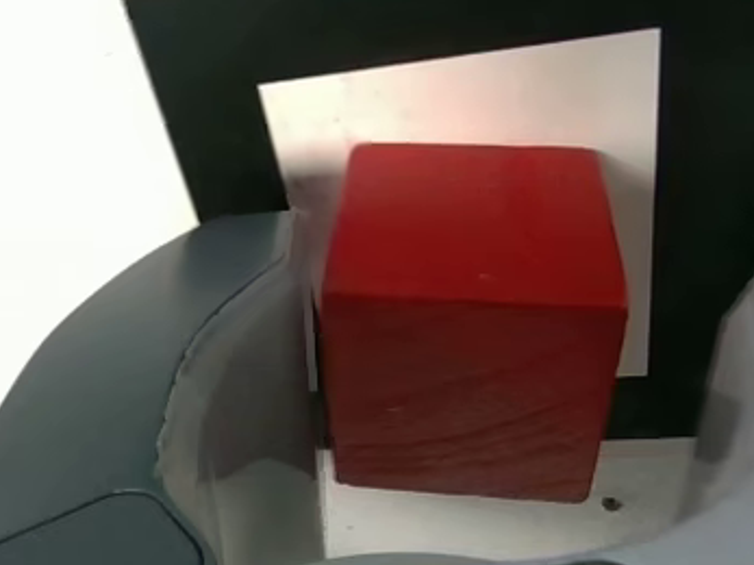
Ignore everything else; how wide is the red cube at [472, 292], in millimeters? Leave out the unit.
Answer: 39
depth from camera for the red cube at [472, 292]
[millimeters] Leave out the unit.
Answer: 111
